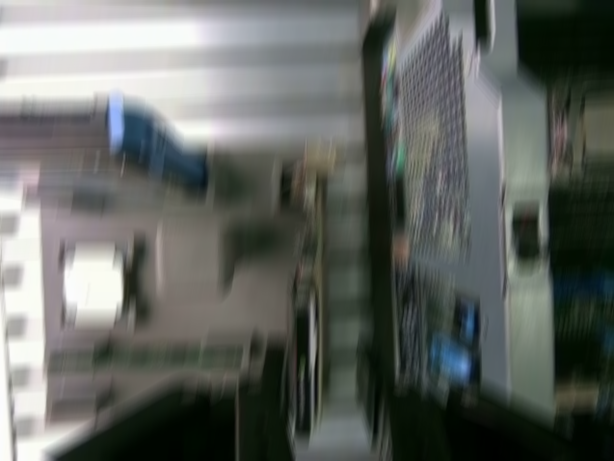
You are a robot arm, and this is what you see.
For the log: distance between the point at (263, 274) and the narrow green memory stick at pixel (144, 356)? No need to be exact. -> Approx. 106 mm
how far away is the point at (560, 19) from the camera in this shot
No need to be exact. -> Approx. 281 mm
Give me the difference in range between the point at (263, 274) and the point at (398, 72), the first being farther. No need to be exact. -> Approx. 52 mm
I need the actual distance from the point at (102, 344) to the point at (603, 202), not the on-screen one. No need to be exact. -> Approx. 392 mm
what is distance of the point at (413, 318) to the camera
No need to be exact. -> Approx. 284 mm
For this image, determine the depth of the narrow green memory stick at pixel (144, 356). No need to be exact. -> Approx. 276 mm
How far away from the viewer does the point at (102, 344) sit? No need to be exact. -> Approx. 280 mm
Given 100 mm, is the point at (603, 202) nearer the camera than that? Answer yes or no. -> No
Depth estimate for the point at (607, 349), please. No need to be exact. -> Approx. 288 mm
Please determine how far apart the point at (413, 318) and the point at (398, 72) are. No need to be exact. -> Approx. 174 mm
